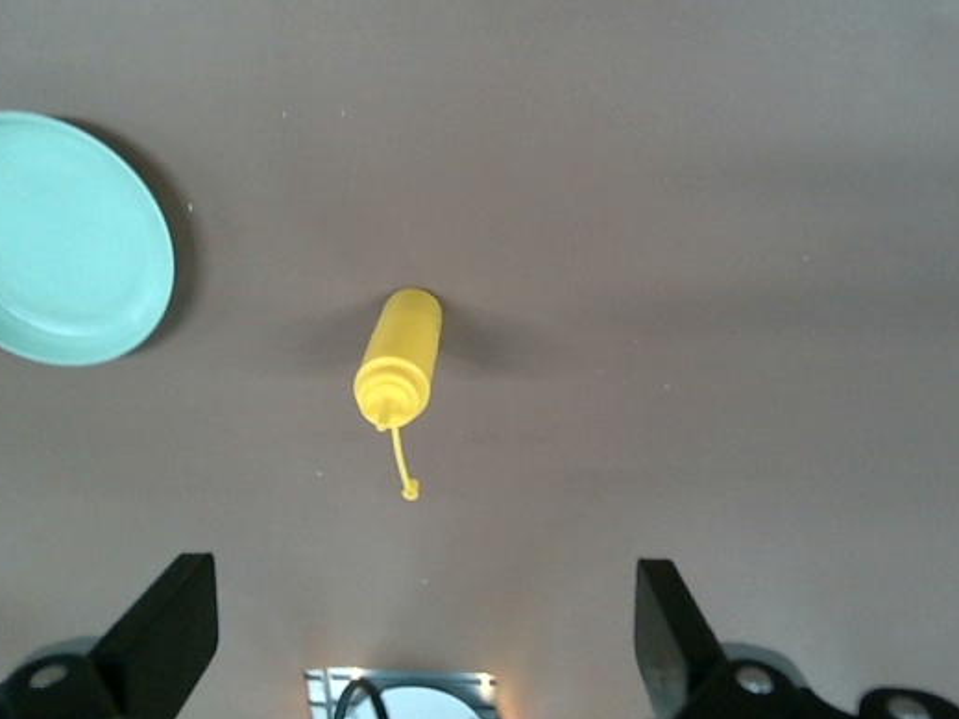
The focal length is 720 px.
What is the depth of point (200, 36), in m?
0.500
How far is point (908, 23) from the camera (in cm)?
48.4
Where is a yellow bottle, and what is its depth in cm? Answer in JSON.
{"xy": [394, 376], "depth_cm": 44.0}
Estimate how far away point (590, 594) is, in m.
0.685
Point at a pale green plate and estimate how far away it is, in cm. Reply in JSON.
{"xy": [41, 237], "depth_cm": 55.5}
